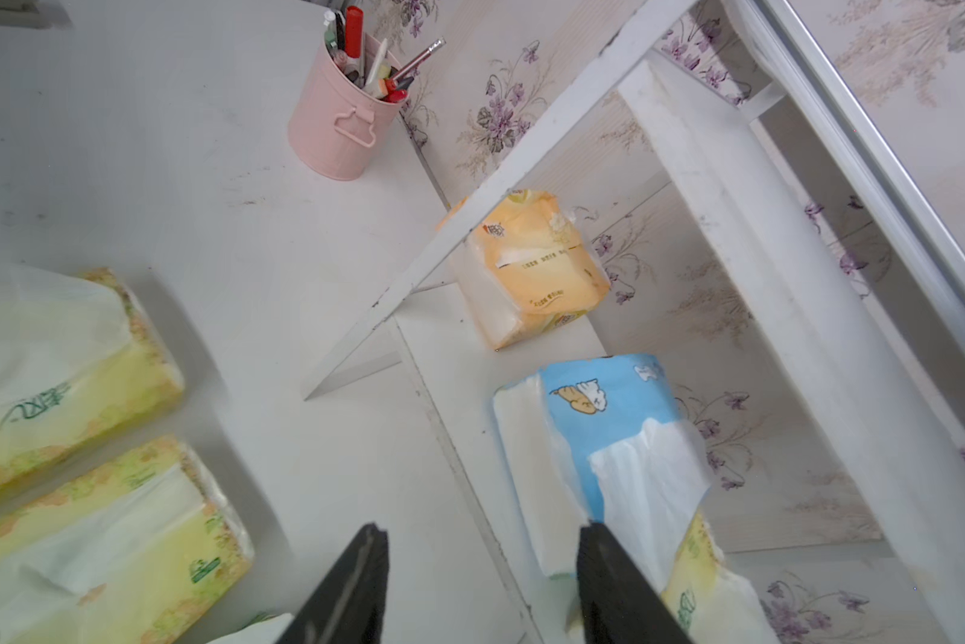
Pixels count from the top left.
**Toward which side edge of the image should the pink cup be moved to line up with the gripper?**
right

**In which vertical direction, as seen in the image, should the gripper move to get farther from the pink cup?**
down

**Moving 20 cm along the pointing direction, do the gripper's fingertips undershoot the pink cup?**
yes

